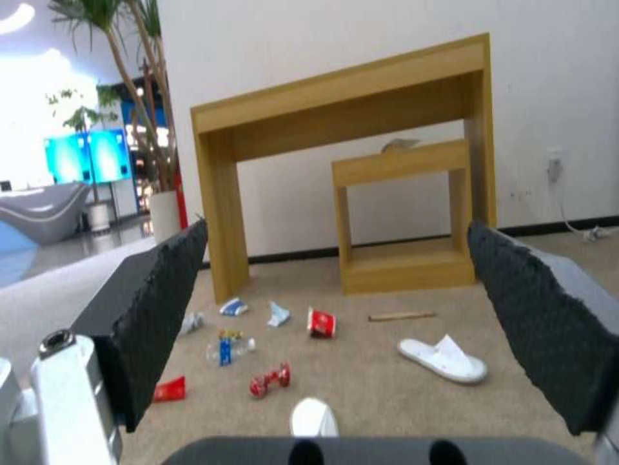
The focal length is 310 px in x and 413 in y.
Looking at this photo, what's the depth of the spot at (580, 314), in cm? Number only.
7.8

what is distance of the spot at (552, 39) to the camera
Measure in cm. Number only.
170.2

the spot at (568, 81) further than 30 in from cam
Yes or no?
Yes.

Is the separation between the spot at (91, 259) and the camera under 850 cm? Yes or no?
Yes.

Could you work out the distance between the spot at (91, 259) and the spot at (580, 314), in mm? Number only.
4452

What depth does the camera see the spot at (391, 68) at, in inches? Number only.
52.6

